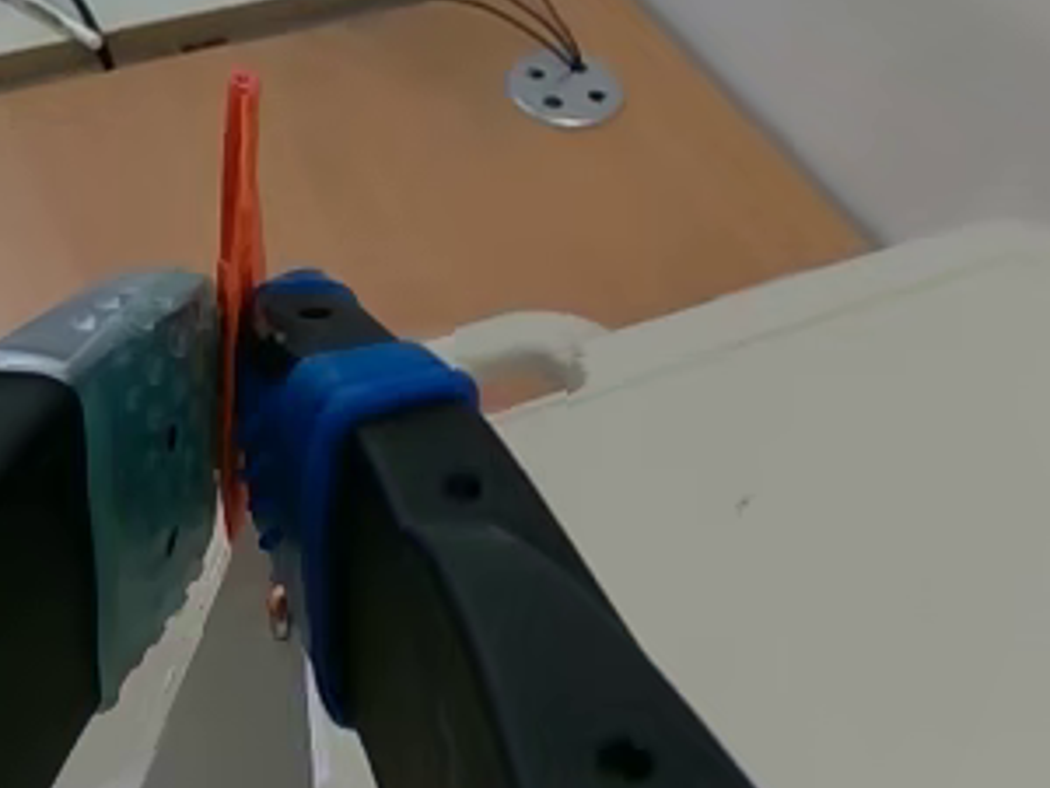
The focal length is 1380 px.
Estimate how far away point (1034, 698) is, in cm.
36.2
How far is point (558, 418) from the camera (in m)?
0.417
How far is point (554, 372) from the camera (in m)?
0.445
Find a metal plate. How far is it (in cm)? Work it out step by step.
Pixel: (558, 92)
Edges: (509, 91), (621, 91)
Span in pixels = 621 − 509 = 112 px
Real span ≈ 7.3 cm
Depth = focal length × real span / span in pixels = 1380 × 7.3 / 112 = 89.9 cm
